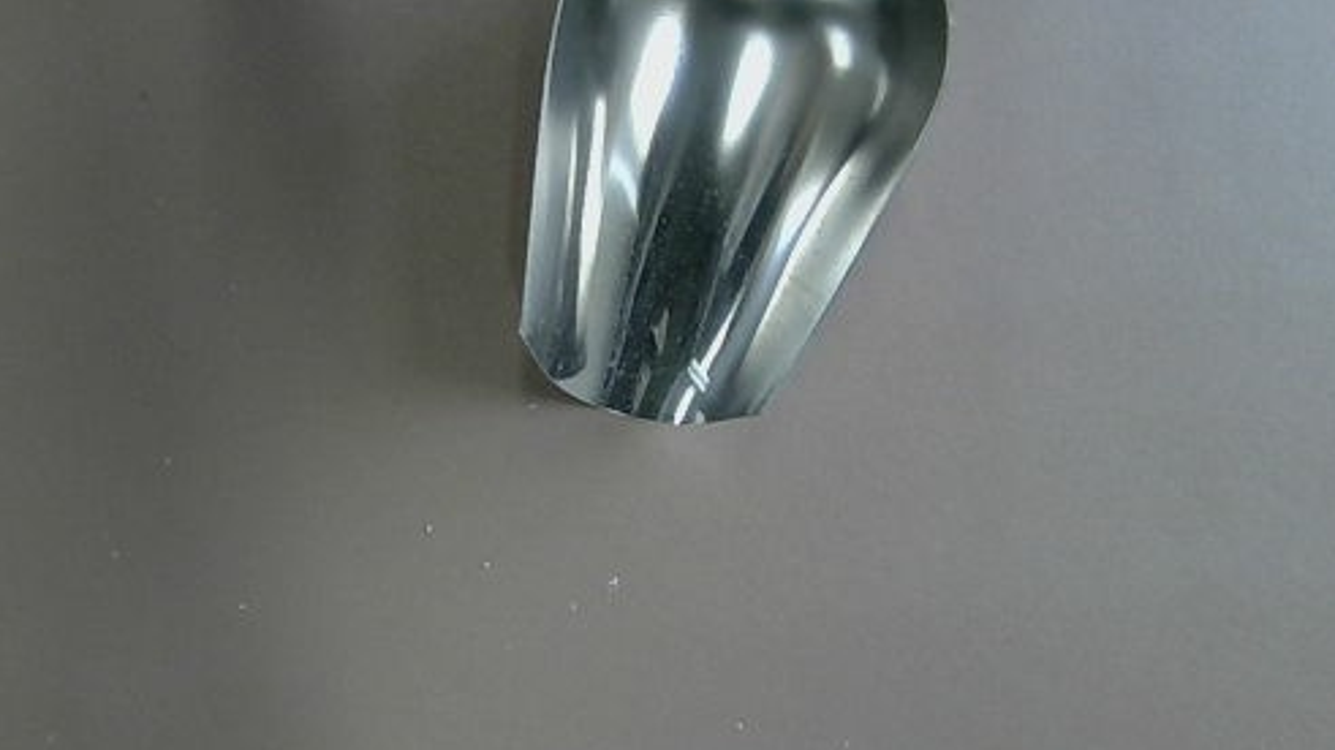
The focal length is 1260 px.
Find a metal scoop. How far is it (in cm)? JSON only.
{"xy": [751, 20], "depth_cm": 31.7}
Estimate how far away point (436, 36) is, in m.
0.34
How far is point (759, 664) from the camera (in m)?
0.35
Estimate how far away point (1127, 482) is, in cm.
36.1
